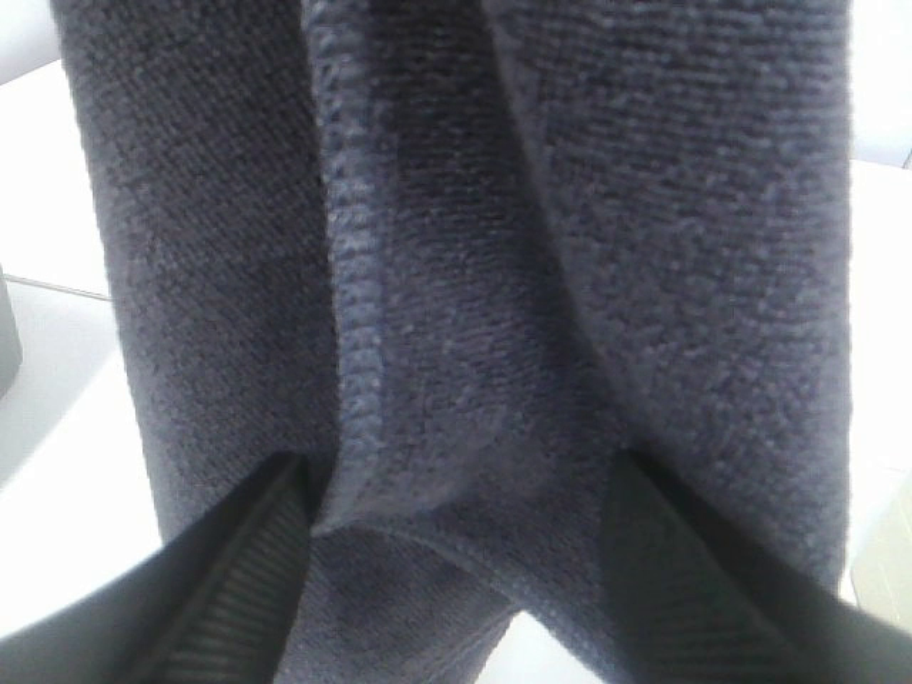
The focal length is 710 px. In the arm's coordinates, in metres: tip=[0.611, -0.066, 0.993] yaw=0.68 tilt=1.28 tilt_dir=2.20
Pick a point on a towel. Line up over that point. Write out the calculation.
Towel: at (456, 287)
Spot straight below the gripper: (455, 509)
Gap right in the image ≈ -0.006 m
Gap up in the image ≈ 0.013 m
Image right, in the arm's axes = (cos(yaw), sin(yaw)) = (cos(0.68), sin(0.68)) = (0.778, 0.629)
Image up, in the arm's axes = (-sin(yaw), cos(yaw)) = (-0.629, 0.778)
Move = gap right × image right + gap up × image up = -0.006 × (0.778, 0.629) + 0.013 × (-0.629, 0.778) = (-0.013, 0.006) m
Goal = tip + move = (0.611, -0.066) + (-0.013, 0.006) = (0.598, -0.060) m
Length of the move = √((-0.013)² + 0.006²) = 0.014 m
Lined up before moving (within 0.02 m)? 0.014 < 0.02, so yes
